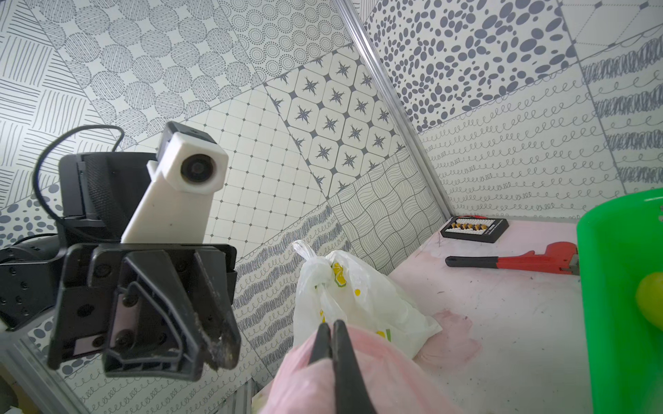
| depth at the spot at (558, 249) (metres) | 0.384 |
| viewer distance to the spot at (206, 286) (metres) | 0.145 |
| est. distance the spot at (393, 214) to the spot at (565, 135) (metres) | 0.406 |
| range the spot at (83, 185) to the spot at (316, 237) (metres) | 0.493 |
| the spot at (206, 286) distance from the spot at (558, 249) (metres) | 0.518 |
